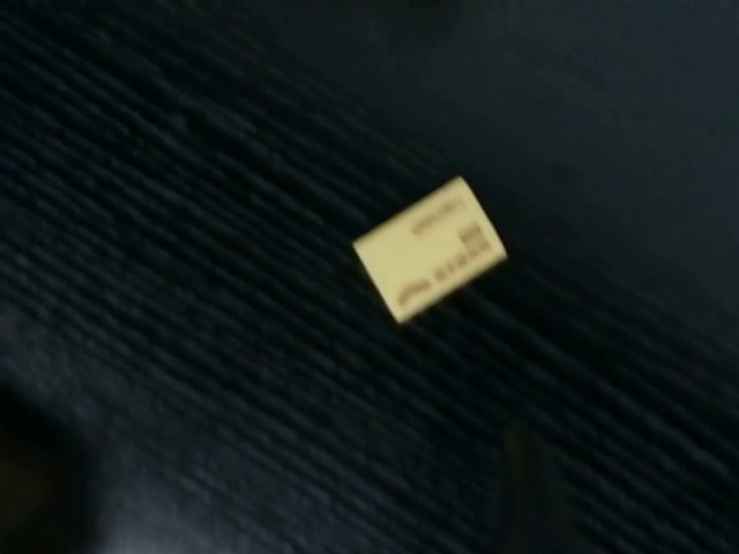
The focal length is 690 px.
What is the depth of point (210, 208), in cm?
18.1
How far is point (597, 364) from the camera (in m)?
0.186
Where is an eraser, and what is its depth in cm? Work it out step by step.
Position in the image: (430, 247)
Endpoints: (374, 285), (485, 215)
Size in the image = √((485 − 374)² + (285 − 215)²) = 131 px
True size ≈ 3.5 cm
Depth = focal length × true size ÷ size in the image = 690 × 3.5 ÷ 131 = 18.4 cm
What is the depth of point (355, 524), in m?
0.184
